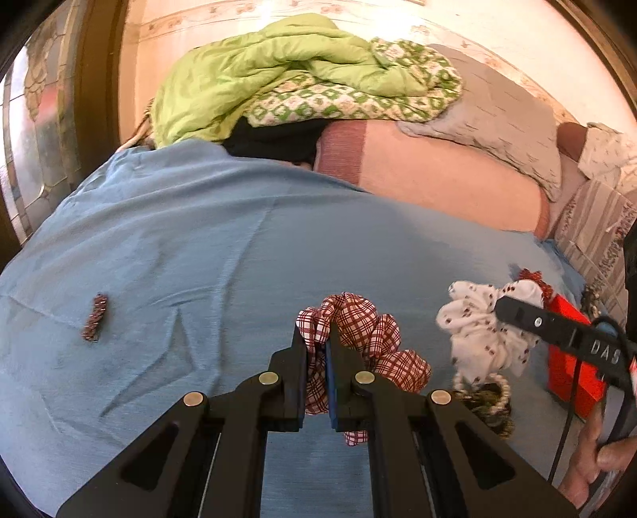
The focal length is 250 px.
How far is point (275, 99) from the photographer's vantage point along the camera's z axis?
0.491 meters

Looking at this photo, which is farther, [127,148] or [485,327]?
[127,148]

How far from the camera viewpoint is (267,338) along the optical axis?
211mm

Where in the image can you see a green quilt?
[287, 76]

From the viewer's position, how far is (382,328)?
0.129 metres

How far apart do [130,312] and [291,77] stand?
0.625 metres

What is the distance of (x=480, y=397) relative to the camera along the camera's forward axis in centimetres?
16.5

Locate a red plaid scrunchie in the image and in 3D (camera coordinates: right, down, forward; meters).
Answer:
(366, 339), at (0.027, 0.039, 0.125)

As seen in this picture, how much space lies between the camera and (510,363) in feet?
0.402

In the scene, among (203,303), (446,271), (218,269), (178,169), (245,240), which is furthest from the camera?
(178,169)

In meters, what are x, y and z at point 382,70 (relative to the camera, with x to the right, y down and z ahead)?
(0.160, -0.473, 0.437)

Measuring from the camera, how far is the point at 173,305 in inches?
8.31

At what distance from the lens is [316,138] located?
1.834 ft

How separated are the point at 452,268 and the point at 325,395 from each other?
331 mm

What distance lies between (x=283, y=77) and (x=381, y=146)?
31.7 centimetres

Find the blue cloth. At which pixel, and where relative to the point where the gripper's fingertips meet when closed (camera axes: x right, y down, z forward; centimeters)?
(239, 247), offset (-9.7, -5.8, 16.7)

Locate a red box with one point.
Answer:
[561, 375]

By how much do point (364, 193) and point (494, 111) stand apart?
49.0cm

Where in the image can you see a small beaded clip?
(94, 317)

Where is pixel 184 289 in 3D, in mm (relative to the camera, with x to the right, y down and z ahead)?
(-137, 25, 228)

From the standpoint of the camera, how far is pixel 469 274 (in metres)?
0.346

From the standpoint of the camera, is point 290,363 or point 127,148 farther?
point 127,148
